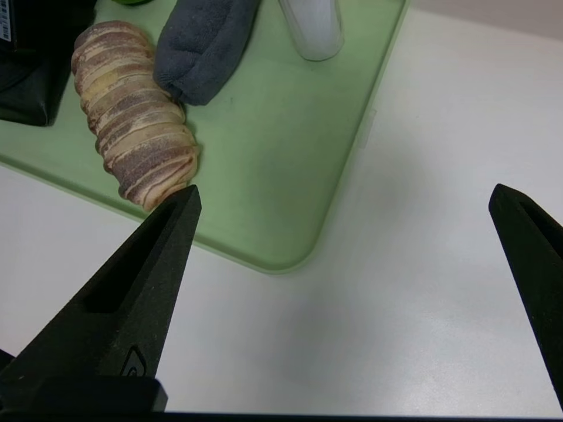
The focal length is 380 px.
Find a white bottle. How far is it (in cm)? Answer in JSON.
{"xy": [314, 21], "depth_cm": 24.6}
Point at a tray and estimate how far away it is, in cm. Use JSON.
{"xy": [275, 128], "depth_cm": 29.4}
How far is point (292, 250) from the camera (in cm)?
28.0
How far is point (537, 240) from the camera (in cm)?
9.2
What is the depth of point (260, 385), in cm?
27.2
